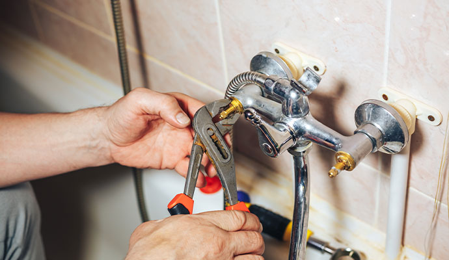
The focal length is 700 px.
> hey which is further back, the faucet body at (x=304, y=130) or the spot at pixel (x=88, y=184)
the spot at pixel (x=88, y=184)
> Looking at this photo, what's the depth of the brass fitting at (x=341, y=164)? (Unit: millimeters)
755 millimeters
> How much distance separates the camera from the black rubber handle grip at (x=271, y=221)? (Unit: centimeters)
104.8 centimeters
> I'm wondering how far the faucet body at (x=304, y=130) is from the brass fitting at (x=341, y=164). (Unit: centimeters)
6.1 centimeters
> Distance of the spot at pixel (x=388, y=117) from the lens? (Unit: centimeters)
77.8 centimeters
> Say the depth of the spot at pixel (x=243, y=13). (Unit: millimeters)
952 millimeters
